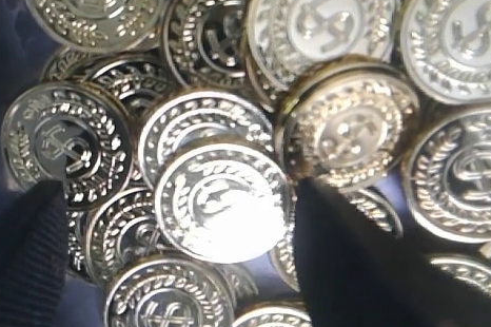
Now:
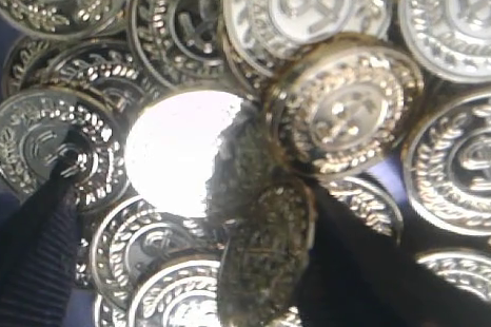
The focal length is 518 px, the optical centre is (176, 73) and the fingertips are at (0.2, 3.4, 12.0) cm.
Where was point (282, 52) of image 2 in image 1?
[297, 68]
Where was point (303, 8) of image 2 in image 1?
[317, 30]
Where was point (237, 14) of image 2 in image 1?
[259, 32]
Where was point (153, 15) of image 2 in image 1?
[183, 30]
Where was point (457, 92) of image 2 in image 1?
[453, 109]
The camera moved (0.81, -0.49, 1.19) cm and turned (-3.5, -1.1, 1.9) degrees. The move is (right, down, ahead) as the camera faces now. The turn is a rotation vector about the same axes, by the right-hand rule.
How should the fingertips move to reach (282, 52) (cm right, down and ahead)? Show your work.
Same point in image 1: (297, 68)
Lens distortion: small
With the camera's turn undone = (297, 68) rotated by (3.5, 1.1, -1.9) degrees = (307, 32)
Shift in x = 307 − 282 = 25 px
Pixels from centre = 307 − 176 = 131 px
Depth = (focal length × move right − pixels from centre × move ahead) / shift = (518 × 0.81 − 131 × 1.19) / 25 = (419.58 − 155.89) / 25 = 263.69 / 25 = 10.5 cm
Right of the camera = (x − centre x) × depth / focal length = (282 − 176) × 10.5 / 518 = 2.1 cm
Down from the camera = (y − centre y) × depth / focal length = (52 − 73) × 10.5 / 518 = -0.4 cm
From the fingertips = (right, down, depth) − fingertips = (2.1, -0.4, 10.5) − (0.2, 3.4, 12.0) = (1.9, -3.8, -1.5) cm
Between the fingers? no
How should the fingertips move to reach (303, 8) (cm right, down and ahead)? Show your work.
Same point in image 1: (317, 30)
Lens distortion: small
With the camera's turn undone = (317, 30) rotated by (3.5, 1.1, -1.9) degrees = (327, -7)
Shift in x = 327 − 303 = 24 px
Pixels from centre = 327 − 176 = 151 px
Depth = (focal length × move right − pixels from centre × move ahead) / shift = (518 × 0.81 − 151 × 1.19) / 24 = (419.58 − 179.69) / 24 = 239.89 / 24 = 10.0 cm
Right of the camera = (x − centre x) × depth / focal length = (303 − 176) × 10.0 / 518 = 2.5 cm
Down from the camera = (y − centre y) × depth / focal length = (8 − 73) × 10.0 / 518 = -1.3 cm
From the fingertips = (right, down, depth) − fingertips = (2.5, -1.3, 10.0) − (0.2, 3.4, 12.0) = (2.3, -4.7, -2.0) cm
Between the fingers? no
